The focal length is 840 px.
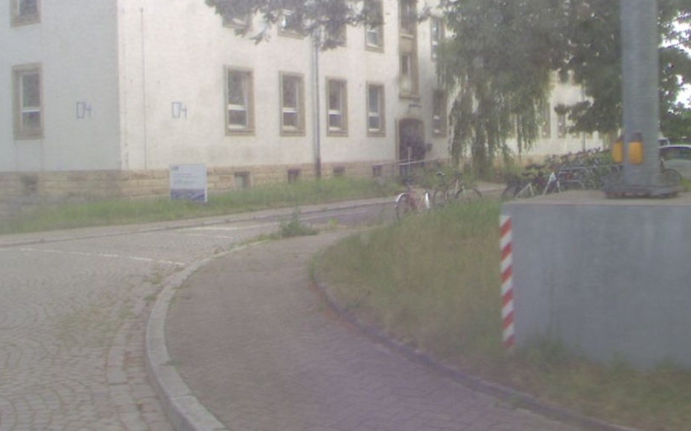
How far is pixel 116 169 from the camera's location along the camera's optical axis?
24.1 metres

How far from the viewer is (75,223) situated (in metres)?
20.0

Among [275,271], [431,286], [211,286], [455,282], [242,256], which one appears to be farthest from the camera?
[242,256]

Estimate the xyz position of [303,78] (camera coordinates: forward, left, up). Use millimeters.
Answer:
(31082, 1574, 4944)

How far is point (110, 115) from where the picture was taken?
79.0 ft

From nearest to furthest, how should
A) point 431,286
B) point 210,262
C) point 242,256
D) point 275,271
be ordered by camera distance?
point 431,286
point 275,271
point 210,262
point 242,256

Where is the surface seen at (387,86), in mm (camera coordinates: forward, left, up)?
(36267, -1813, 5387)

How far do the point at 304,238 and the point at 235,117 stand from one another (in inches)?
611

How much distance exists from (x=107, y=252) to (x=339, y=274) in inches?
218

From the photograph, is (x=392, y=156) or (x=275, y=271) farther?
(x=392, y=156)

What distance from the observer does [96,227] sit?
18632 millimetres

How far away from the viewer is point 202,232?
16549 millimetres

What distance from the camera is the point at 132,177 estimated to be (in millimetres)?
24199

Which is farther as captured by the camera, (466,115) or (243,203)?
(466,115)

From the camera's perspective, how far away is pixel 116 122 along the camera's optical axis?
24019mm

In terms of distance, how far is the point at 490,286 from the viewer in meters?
7.68

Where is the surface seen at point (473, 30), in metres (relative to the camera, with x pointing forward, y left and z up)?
(27.32, -4.21, 5.86)

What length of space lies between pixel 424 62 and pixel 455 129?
344 centimetres

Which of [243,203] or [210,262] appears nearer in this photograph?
[210,262]

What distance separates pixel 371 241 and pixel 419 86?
92.2ft

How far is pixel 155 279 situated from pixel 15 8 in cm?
1899

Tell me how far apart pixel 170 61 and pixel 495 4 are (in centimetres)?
1072

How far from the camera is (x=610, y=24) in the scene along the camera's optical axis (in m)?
24.7
